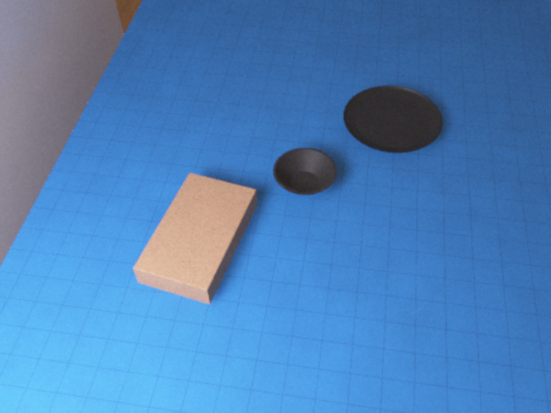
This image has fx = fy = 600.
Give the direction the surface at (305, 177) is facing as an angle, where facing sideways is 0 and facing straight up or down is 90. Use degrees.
90
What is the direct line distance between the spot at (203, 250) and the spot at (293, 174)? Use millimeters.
195
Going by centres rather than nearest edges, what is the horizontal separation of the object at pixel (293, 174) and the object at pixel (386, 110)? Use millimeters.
185
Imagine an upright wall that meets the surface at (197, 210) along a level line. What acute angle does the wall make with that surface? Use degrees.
90
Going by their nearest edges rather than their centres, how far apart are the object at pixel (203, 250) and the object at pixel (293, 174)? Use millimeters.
34
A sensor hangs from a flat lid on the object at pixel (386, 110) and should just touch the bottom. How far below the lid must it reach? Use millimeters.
9
